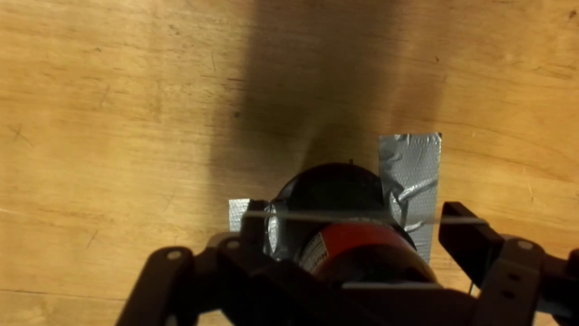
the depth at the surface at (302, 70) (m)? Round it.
0.23
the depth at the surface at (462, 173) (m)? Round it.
0.26
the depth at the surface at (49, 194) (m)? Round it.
0.24
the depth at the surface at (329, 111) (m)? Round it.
0.24
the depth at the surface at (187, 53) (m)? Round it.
0.22
